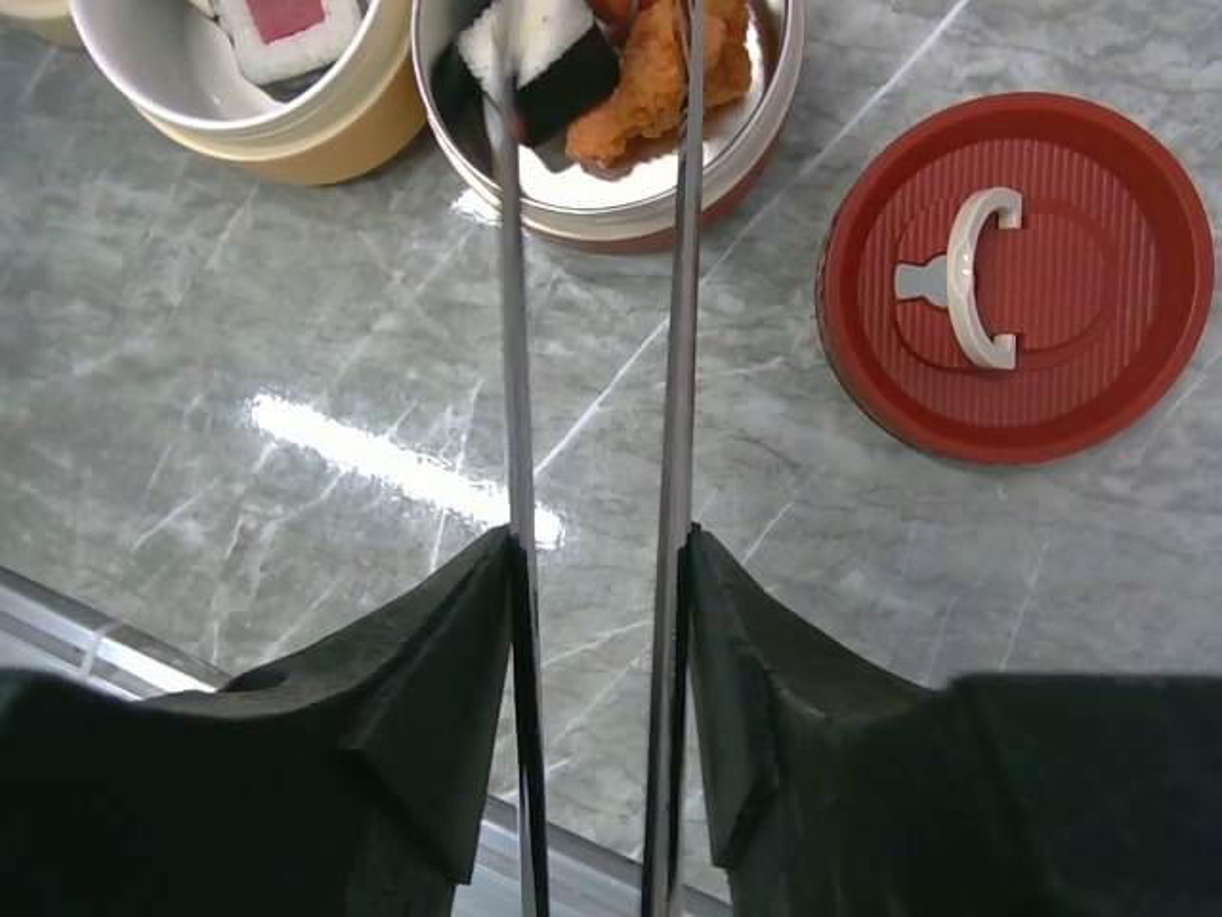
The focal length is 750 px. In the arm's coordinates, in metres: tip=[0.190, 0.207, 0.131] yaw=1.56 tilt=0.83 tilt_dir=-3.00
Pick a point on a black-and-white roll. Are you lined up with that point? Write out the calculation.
Black-and-white roll: at (554, 42)
Spot straight below the gripper: (672, 487)
Offset right in the picture ~ -0.029 m
Offset up in the picture ~ 0.136 m
Picture right, in the arm's axes = (cos(yaw), sin(yaw)) = (cos(1.56), sin(1.56)) = (0.011, 1.000)
Picture up, in the arm's axes = (-sin(yaw), cos(yaw)) = (-1.000, 0.011)
Move = offset right * picture right + offset up * picture up = -0.029 * (0.011, 1.000) + 0.136 * (-1.000, 0.011) = (-0.136, -0.028) m
New position = tip + move = (0.190, 0.207) + (-0.136, -0.028) = (0.054, 0.179) m
Distance to move = sqrt((-0.136)**2 + (-0.028)**2) = 0.139 m
Lined up (within 0.02 m)? 0.139 >= 0.02, so no
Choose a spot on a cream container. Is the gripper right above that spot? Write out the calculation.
Cream container: at (306, 138)
Spot straight below the gripper: (672, 487)
Offset right in the picture ~ -0.110 m
Offset up in the picture ~ 0.113 m
Picture right, in the arm's axes = (cos(yaw), sin(yaw)) = (cos(1.56), sin(1.56)) = (0.011, 1.000)
Picture up, in the arm's axes = (-sin(yaw), cos(yaw)) = (-1.000, 0.011)
Move = offset right * picture right + offset up * picture up = -0.110 * (0.011, 1.000) + 0.113 * (-1.000, 0.011) = (-0.114, -0.109) m
New position = tip + move = (0.190, 0.207) + (-0.114, -0.109) = (0.076, 0.098) m
Distance to move = sqrt((-0.114)**2 + (-0.109)**2) = 0.158 m
Lined up (within 0.02 m)? 0.158 >= 0.02, so no
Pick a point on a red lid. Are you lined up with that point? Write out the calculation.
Red lid: at (1070, 325)
Spot straight below the gripper: (672, 487)
Offset right in the picture ~ 0.126 m
Offset up in the picture ~ 0.053 m
Picture right, in the arm's axes = (cos(yaw), sin(yaw)) = (cos(1.56), sin(1.56)) = (0.011, 1.000)
Picture up, in the arm's axes = (-sin(yaw), cos(yaw)) = (-1.000, 0.011)
Move = offset right * picture right + offset up * picture up = 0.126 * (0.011, 1.000) + 0.053 * (-1.000, 0.011) = (-0.052, 0.127) m
New position = tip + move = (0.190, 0.207) + (-0.052, 0.127) = (0.138, 0.334) m
Distance to move = sqrt((-0.052)**2 + 0.127**2) = 0.137 m
Lined up (within 0.02 m)? 0.137 >= 0.02, so no
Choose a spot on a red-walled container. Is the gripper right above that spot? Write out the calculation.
Red-walled container: at (592, 214)
Spot straight below the gripper: (672, 487)
Offset right in the picture ~ -0.017 m
Offset up in the picture ~ 0.084 m
Picture right, in the arm's axes = (cos(yaw), sin(yaw)) = (cos(1.56), sin(1.56)) = (0.011, 1.000)
Picture up, in the arm's axes = (-sin(yaw), cos(yaw)) = (-1.000, 0.011)
Move = offset right * picture right + offset up * picture up = -0.017 * (0.011, 1.000) + 0.084 * (-1.000, 0.011) = (-0.084, -0.016) m
New position = tip + move = (0.190, 0.207) + (-0.084, -0.016) = (0.106, 0.191) m
Distance to move = sqrt((-0.084)**2 + (-0.016)**2) = 0.086 m
Lined up (within 0.02 m)? 0.086 >= 0.02, so no
